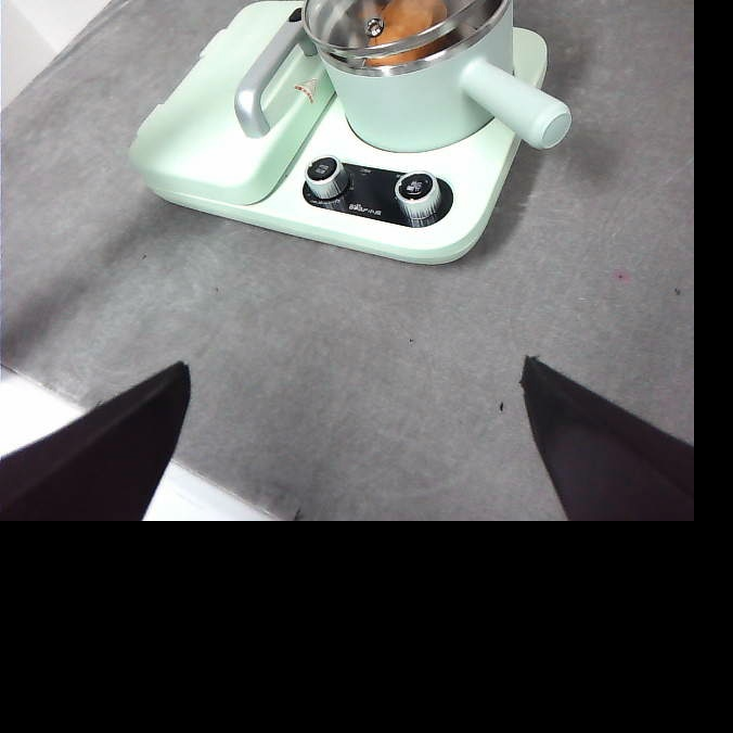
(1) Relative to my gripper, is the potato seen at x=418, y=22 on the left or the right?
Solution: right
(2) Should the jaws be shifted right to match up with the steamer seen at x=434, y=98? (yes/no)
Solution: yes
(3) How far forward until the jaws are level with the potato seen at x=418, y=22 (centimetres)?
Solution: about 31.8 centimetres
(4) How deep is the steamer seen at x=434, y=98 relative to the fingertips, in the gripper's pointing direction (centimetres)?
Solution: about 28.5 centimetres
